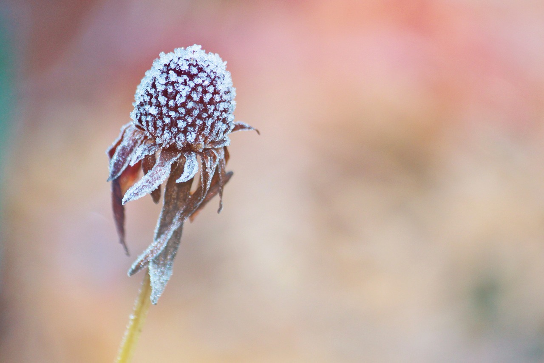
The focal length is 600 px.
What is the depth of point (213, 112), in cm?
8.5
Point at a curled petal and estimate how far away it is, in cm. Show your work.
Location: (178, 211)
Opposite edges: (129, 275), (216, 154)
Size in the image = sqrt((216 - 129)^2 + (275 - 154)^2) = 149 px
Actual size: about 2.1 cm
Distance from the camera = focal length * actual size / size in the image = 600 * 2.1 / 149 = 8.5 cm
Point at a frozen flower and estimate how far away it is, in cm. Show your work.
Location: (174, 149)
Opposite edges: (152, 301), (198, 46)
Size in the image = sqrt((198 - 152)^2 + (301 - 46)^2) = 259 px
Actual size: about 3.7 cm
Distance from the camera = focal length * actual size / size in the image = 600 * 3.7 / 259 = 8.6 cm
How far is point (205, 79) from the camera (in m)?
0.085
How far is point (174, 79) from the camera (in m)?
0.085
